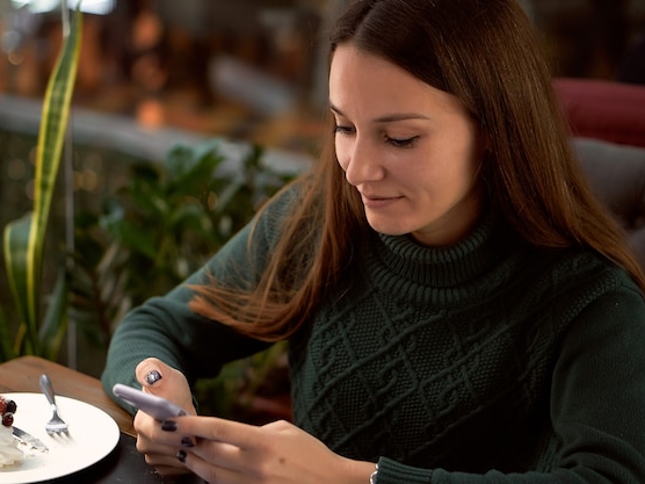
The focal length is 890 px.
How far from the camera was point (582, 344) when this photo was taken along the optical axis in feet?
3.74

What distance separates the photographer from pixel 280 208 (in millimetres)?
1448

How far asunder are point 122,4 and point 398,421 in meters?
2.30

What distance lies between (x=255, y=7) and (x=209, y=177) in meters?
1.04

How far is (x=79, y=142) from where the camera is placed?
3093mm

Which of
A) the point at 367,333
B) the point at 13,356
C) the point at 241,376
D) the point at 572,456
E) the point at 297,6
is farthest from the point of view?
the point at 297,6

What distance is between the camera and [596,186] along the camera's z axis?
1.64m

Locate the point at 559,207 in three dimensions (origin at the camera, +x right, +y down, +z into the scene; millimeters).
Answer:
(320, -47, 1203)

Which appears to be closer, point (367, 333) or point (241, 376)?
point (367, 333)

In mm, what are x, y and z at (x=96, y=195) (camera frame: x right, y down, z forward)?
(-774, -159, 3039)

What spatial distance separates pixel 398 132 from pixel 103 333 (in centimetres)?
133

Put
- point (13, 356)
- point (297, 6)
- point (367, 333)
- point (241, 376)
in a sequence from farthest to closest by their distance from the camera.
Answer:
point (297, 6) > point (241, 376) > point (13, 356) > point (367, 333)

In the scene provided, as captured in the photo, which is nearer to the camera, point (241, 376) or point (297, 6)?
point (241, 376)

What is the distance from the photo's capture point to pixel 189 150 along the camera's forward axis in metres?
2.27

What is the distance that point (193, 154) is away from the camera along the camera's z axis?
2.26m

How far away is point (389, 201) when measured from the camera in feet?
3.78

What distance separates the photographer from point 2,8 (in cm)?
287

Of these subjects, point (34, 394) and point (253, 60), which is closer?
point (34, 394)

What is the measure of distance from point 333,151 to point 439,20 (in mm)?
296

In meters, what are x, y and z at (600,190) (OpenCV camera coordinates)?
(0.51, -0.09, 1.63)

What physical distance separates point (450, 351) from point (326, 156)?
35 cm

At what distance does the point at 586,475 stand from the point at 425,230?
420mm

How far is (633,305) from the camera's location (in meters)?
1.16
